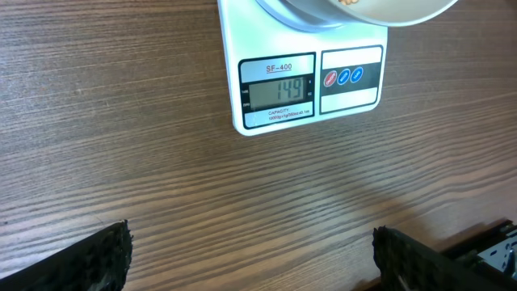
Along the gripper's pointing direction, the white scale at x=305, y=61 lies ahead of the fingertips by 15.2 centimetres.
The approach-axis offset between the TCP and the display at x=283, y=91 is 14.3 centimetres.
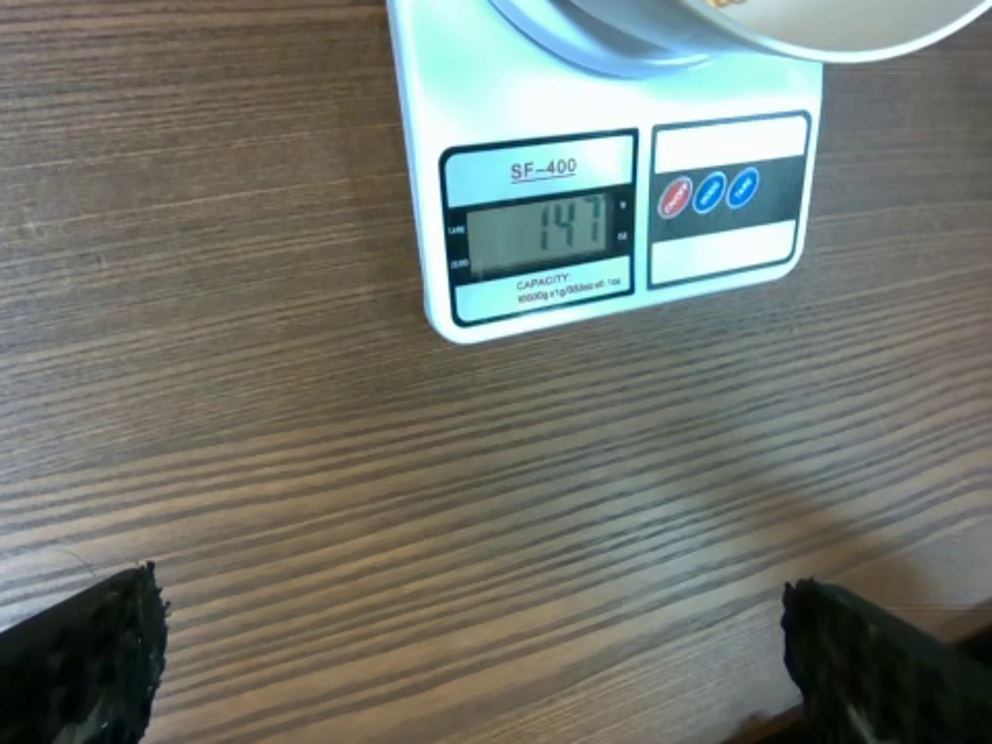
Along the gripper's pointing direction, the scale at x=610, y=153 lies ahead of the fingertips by 15.1 centimetres.
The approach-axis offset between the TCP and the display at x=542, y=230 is 14.1 centimetres.
